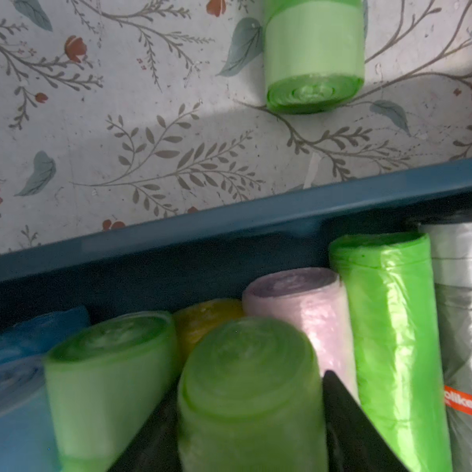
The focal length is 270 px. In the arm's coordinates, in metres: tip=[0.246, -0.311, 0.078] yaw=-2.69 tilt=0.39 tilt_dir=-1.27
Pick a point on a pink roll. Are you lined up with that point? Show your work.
Pink roll: pixel (298, 295)
Where the gripper would land: (255, 384)
Offset right in the picture: about 0.018 m
Offset up in the picture: about 0.026 m
Picture right, in the arm's axes = (cos(yaw), sin(yaw)) = (cos(-2.69), sin(-2.69)) = (-0.900, -0.436)
Picture up, in the arm's axes = (-sin(yaw), cos(yaw)) = (0.436, -0.900)
Move = offset right * picture right + offset up * picture up = 0.018 * (-0.900, -0.436) + 0.026 * (0.436, -0.900) = (-0.005, -0.031) m
New position = tip + move = (0.246, -0.311) + (-0.005, -0.031) = (0.241, -0.342) m
Length of the move = sqrt((-0.005)^2 + (-0.031)^2) = 0.031 m
Lined up (within 0.02 m)? 0.031 >= 0.02, so no
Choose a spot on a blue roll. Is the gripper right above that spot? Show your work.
Blue roll: pixel (30, 338)
Where the gripper would land: (255, 384)
Offset right in the picture: about -0.093 m
Offset up in the picture: about 0.010 m
Picture right, in the arm's axes = (cos(yaw), sin(yaw)) = (cos(-2.69), sin(-2.69)) = (-0.900, -0.436)
Picture up, in the arm's axes = (-sin(yaw), cos(yaw)) = (0.436, -0.900)
Move = offset right * picture right + offset up * picture up = -0.093 * (-0.900, -0.436) + 0.010 * (0.436, -0.900) = (0.088, 0.032) m
New position = tip + move = (0.246, -0.311) + (0.088, 0.032) = (0.334, -0.279) m
Length of the move = sqrt(0.088^2 + 0.032^2) = 0.094 m
Lined up (within 0.02 m)? 0.094 >= 0.02, so no
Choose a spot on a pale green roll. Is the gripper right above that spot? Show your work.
Pale green roll: pixel (314, 30)
Where the gripper would land: (255, 384)
Offset right in the picture: about 0.025 m
Offset up in the picture: about 0.125 m
Picture right, in the arm's axes = (cos(yaw), sin(yaw)) = (cos(-2.69), sin(-2.69)) = (-0.900, -0.436)
Picture up, in the arm's axes = (-sin(yaw), cos(yaw)) = (0.436, -0.900)
Move = offset right * picture right + offset up * picture up = 0.025 * (-0.900, -0.436) + 0.125 * (0.436, -0.900) = (0.032, -0.123) m
New position = tip + move = (0.246, -0.311) + (0.032, -0.123) = (0.278, -0.434) m
Length of the move = sqrt(0.032^2 + (-0.123)^2) = 0.127 m
Lined up (within 0.02 m)? 0.127 >= 0.02, so no
